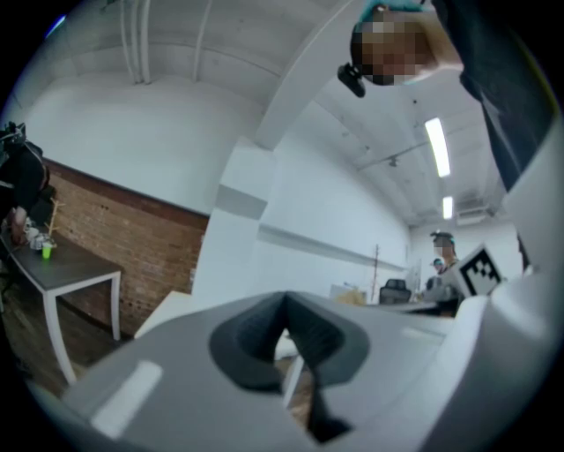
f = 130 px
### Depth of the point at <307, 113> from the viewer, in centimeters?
160.9 cm

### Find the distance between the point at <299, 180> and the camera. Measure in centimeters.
154.3 cm

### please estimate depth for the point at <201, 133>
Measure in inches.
41.5 in

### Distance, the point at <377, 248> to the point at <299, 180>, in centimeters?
193.5 cm

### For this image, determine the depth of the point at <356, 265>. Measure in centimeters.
208.1 cm

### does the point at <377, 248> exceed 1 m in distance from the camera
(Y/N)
Y

